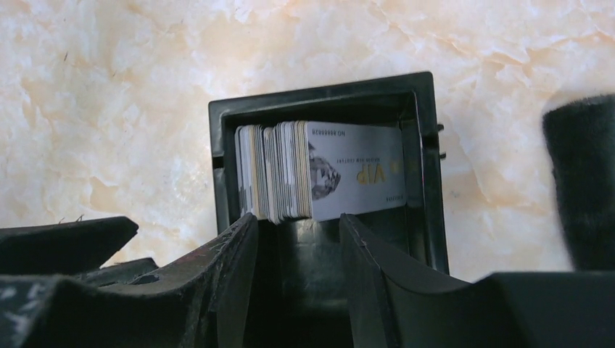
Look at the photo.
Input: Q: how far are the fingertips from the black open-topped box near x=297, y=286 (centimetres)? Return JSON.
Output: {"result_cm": 11.6}
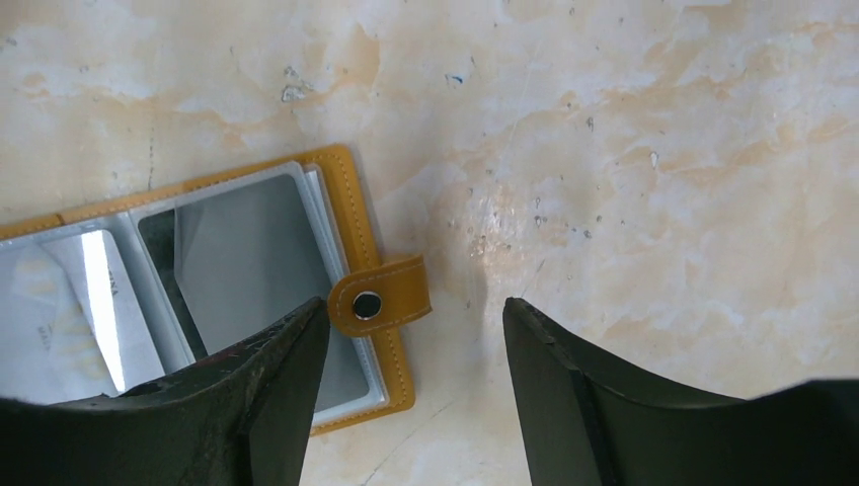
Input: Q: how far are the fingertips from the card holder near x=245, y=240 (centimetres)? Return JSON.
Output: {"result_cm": 6.5}
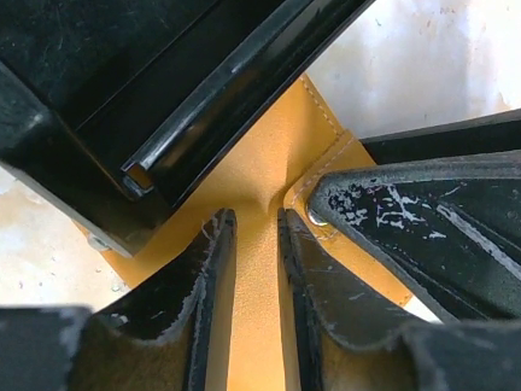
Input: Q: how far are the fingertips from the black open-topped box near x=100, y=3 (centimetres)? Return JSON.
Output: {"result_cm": 7.4}
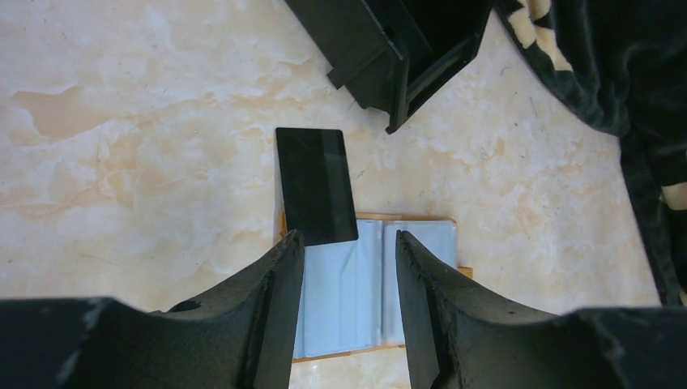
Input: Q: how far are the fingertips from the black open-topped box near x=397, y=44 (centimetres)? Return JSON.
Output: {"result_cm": 12.3}
